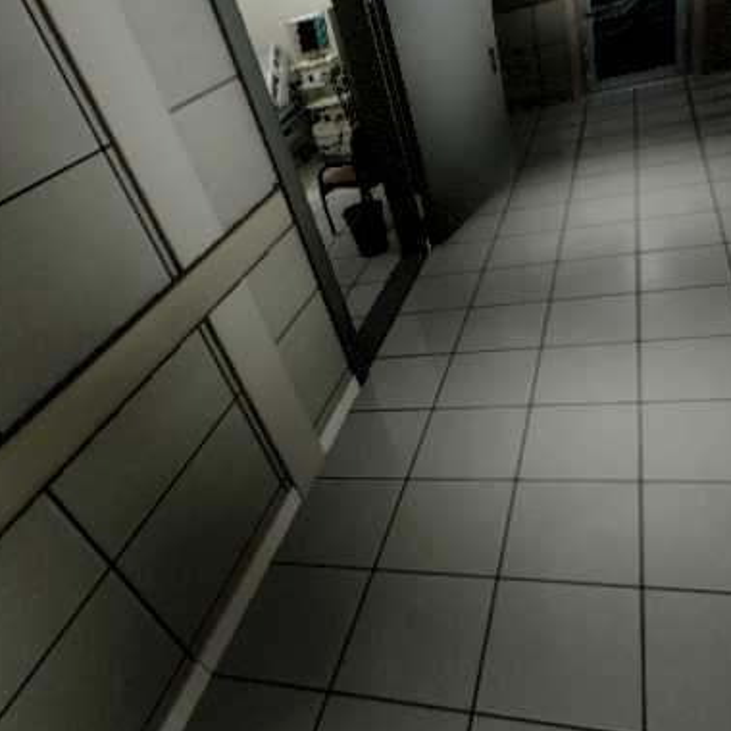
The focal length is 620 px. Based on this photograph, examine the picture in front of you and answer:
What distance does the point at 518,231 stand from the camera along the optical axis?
182 inches

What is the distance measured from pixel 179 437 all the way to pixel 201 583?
543mm

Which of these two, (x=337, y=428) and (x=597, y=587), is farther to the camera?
(x=337, y=428)

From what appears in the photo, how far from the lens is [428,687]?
1.92 m

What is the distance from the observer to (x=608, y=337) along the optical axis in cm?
319

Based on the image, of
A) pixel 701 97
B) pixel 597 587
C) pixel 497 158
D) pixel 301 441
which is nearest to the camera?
pixel 597 587

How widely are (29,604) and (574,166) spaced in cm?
519

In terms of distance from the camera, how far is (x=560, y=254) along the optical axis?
4.12m

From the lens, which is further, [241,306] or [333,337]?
[333,337]

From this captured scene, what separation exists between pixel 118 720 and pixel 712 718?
69.0 inches

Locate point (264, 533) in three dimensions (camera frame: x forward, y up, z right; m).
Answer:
(2.61, -0.72, -0.42)

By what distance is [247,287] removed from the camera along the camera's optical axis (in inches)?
102

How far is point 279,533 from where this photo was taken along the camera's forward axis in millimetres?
2680

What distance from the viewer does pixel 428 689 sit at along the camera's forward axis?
1.91m

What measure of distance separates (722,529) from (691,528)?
0.10 metres

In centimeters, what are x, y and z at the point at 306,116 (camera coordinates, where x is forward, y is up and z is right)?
(752, 286, -64)

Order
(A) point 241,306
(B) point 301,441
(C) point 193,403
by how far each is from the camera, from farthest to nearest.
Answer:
(B) point 301,441 → (A) point 241,306 → (C) point 193,403

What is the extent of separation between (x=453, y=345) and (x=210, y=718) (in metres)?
2.27

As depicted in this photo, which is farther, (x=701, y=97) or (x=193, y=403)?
(x=701, y=97)

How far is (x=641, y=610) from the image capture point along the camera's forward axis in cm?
190

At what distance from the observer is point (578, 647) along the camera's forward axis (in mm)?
1867

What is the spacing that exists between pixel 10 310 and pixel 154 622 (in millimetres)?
1066

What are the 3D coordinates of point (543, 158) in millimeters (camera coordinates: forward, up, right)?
(5792, 1906, 1683)
